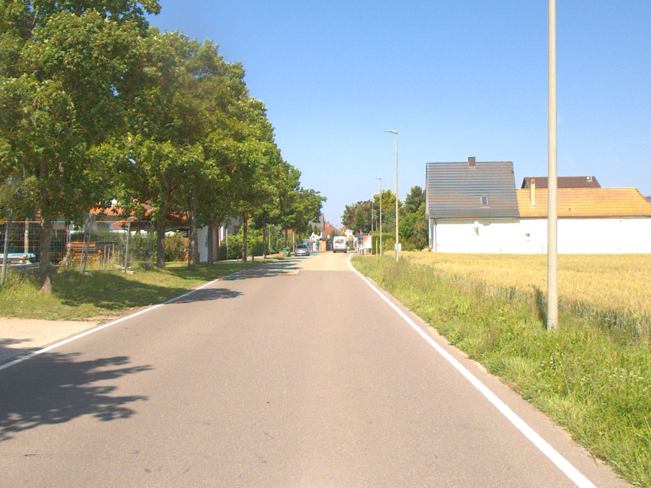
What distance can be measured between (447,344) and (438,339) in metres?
0.69

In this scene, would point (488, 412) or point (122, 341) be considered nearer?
point (488, 412)

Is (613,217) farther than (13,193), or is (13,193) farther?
(613,217)

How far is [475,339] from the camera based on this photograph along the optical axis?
10.6m

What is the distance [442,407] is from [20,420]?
12.4 ft

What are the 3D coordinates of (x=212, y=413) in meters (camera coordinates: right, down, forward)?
(-1.02, 1.46, 6.72)

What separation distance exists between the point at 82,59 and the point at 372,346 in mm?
8842

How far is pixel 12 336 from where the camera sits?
11.9 metres

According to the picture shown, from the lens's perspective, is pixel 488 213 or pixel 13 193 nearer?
pixel 13 193

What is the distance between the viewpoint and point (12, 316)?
1452 cm

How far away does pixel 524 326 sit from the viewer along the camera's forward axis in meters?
12.5

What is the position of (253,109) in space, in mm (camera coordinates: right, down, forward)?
(-4447, -7874, 45732)

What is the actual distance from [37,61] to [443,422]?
511 inches

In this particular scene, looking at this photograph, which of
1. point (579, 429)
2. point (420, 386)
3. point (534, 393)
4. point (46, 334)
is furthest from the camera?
point (46, 334)

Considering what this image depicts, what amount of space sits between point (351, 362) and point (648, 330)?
4004mm

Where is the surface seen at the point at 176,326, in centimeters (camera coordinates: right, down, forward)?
(-274, 144, 1367)

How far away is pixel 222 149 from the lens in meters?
28.5

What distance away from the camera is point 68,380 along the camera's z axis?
828 centimetres

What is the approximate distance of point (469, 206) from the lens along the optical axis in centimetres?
7900

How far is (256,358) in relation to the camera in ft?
32.4

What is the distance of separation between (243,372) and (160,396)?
1.48 meters

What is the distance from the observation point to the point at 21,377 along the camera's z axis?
8459mm

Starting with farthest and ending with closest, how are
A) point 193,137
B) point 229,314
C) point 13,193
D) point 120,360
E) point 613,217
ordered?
point 613,217 → point 13,193 → point 193,137 → point 229,314 → point 120,360
